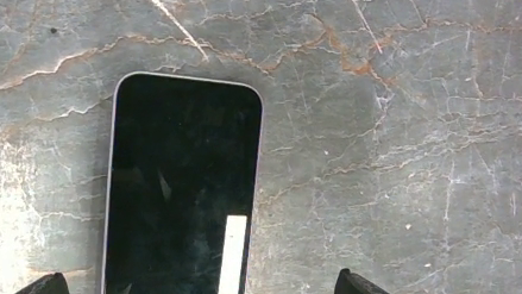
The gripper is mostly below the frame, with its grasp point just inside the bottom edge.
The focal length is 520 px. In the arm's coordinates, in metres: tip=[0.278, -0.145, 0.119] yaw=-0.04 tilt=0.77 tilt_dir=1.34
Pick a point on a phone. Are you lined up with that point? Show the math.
Phone: pixel (187, 120)
Going straight down, the gripper lands at: (163, 235)
Offset right in the picture ~ 0.012 m
Offset up in the picture ~ 0.055 m
Picture right, in the arm's axes = (cos(yaw), sin(yaw)) = (cos(-0.04), sin(-0.04)) = (0.999, -0.040)
Picture up, in the arm's axes = (-sin(yaw), cos(yaw)) = (0.040, 0.999)
Move = offset right * picture right + offset up * picture up = 0.012 * (0.999, -0.040) + 0.055 * (0.040, 0.999) = (0.014, 0.054) m
Target = tip + move = (0.278, -0.145) + (0.014, 0.054) = (0.292, -0.091) m
Distance to move = sqrt(0.014**2 + 0.054**2) = 0.056 m
Lined up (within 0.02 m)? 0.056 >= 0.02, so no
